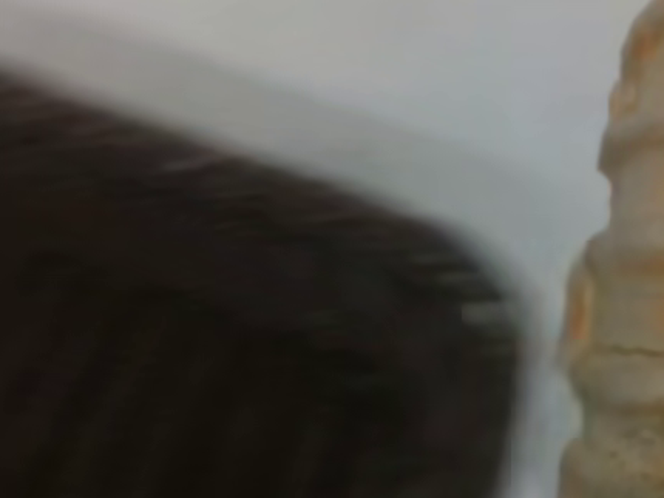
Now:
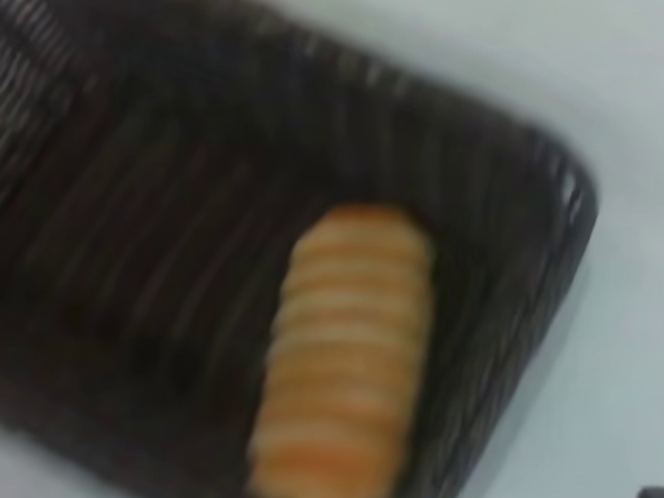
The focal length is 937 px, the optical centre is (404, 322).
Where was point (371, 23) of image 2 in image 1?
[217, 91]
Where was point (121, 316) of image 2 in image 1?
out of view
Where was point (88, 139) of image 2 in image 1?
out of view
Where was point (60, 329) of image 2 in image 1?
out of view
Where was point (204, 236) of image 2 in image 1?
[6, 393]
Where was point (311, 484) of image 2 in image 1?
out of view
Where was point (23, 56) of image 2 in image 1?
out of view
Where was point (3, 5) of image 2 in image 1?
out of view
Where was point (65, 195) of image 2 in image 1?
out of view
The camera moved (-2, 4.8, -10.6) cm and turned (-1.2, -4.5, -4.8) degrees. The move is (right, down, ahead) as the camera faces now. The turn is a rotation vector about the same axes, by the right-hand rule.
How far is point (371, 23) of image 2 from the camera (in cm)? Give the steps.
Same point in image 1: (217, 91)
Lens distortion: small
With the camera's turn undone = (217, 91) rotated by (1.2, 4.5, 4.8) degrees = (312, 61)
Parallax in x = 312 - 371 = -59 px
Pixels from centre = 312 - 404 = -92 px
Depth = (focal length * move right - pixels from centre * move ahead) / parallax = (937 * (-2) - (-92) * (-10.6)) / (-59) = (-1874 - 975.2) / (-59) = -2849.2 / (-59) = 48.3 cm
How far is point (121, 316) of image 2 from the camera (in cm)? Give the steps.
Same point in image 1: out of view, so can't triangulate
Depth ~ 44.5 cm
